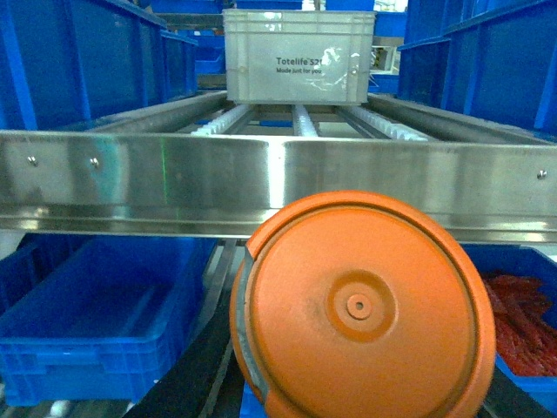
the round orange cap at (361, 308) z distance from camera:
6 centimetres.
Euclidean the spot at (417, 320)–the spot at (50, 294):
92 centimetres.
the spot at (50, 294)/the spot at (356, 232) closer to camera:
The spot at (356, 232).
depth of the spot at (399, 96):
115 centimetres.
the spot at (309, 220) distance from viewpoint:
7 centimetres.
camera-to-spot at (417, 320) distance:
6 centimetres.
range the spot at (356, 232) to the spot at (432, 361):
3 centimetres.
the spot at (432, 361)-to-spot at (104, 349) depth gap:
54 centimetres.
